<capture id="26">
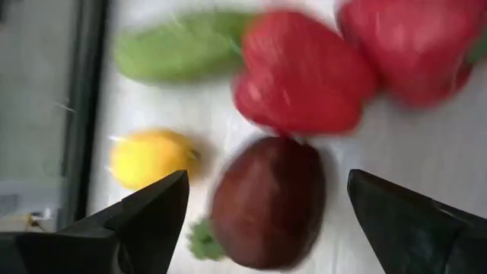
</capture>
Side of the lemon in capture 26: left.
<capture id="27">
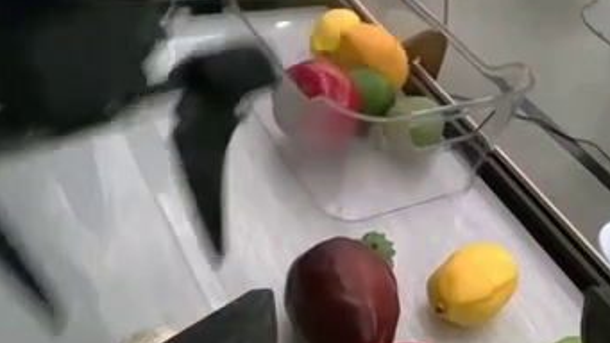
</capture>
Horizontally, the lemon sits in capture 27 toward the right.
